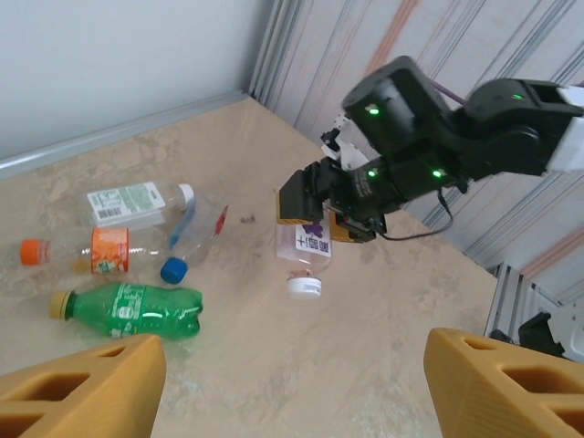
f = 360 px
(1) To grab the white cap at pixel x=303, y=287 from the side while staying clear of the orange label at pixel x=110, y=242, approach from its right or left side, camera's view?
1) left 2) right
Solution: 2
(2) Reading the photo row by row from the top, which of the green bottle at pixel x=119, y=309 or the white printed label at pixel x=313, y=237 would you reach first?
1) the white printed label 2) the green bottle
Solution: 1
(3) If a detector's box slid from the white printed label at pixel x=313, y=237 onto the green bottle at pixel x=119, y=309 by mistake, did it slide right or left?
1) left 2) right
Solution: 1
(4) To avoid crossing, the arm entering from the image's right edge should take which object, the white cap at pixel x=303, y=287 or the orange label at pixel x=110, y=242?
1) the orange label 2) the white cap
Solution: 2
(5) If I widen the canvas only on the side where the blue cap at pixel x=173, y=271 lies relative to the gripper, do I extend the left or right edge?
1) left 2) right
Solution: 1
